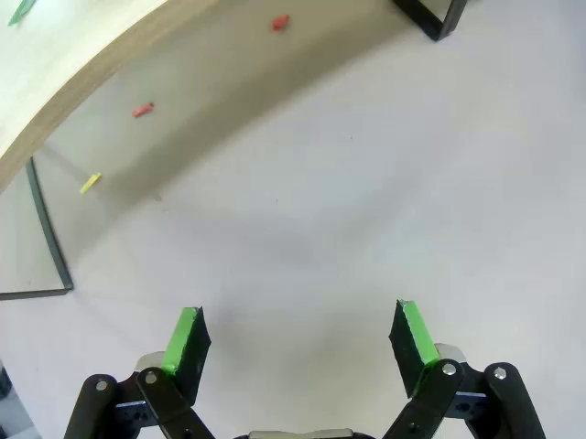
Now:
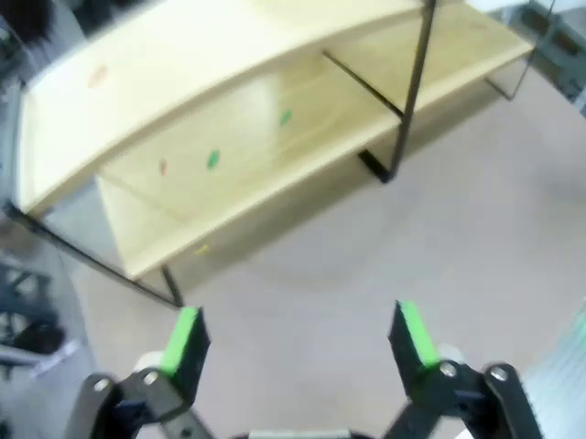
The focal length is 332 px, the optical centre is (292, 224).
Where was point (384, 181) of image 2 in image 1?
[432, 37]
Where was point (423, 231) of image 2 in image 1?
[512, 139]
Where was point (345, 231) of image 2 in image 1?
[359, 130]
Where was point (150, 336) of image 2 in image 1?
[43, 332]
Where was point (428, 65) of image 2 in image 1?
out of view
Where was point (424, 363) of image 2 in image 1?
on the gripper
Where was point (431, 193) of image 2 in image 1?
[519, 67]
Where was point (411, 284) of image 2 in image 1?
[490, 248]
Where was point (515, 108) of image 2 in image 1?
out of view
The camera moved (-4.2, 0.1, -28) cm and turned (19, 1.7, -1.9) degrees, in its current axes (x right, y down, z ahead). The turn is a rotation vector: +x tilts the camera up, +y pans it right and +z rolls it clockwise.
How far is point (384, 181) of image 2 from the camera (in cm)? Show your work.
Same point in image 1: (432, 37)
Lens distortion: too large to triangulate
Estimated depth ≈ 55.6 cm
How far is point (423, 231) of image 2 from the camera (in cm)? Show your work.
Same point in image 1: (512, 139)
Lens distortion: too large to triangulate
Estimated depth ≈ 51.9 cm
